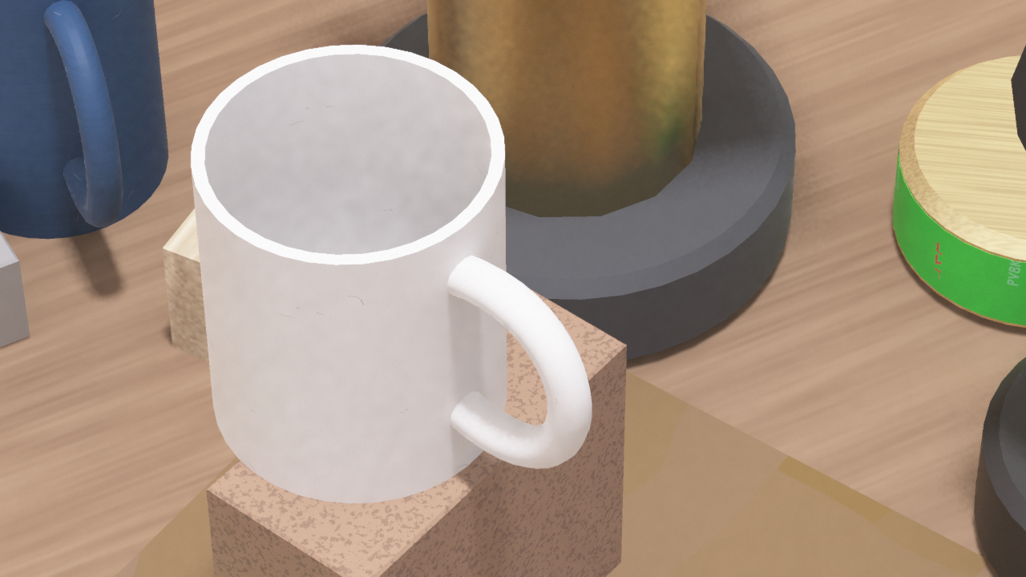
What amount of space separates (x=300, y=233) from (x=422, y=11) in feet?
0.913

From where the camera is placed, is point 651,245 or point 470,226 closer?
point 470,226

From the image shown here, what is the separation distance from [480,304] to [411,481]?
0.063 metres

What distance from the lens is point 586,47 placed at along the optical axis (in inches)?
39.88

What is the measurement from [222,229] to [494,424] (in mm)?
81

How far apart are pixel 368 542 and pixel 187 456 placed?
0.186 metres

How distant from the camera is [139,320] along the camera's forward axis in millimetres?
1082

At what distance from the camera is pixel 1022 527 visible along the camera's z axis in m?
0.986

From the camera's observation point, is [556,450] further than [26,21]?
No

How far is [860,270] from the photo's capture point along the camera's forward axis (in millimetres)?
1094

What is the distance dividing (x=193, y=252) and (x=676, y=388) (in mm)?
141

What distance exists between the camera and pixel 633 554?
3.347ft

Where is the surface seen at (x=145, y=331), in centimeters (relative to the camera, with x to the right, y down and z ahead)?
(-10.5, 1.2, 107.9)

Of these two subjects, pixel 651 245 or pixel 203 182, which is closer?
pixel 203 182

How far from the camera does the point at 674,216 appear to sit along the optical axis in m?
1.059

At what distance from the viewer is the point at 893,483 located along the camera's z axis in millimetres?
1038

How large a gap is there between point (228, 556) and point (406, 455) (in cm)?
5.6

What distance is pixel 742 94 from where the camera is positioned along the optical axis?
109.3cm

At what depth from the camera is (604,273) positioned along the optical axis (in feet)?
3.426

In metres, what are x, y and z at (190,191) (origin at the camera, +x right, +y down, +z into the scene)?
(-0.095, -0.029, 1.118)

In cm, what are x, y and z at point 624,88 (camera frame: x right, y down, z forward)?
(3.0, -5.4, 102.8)
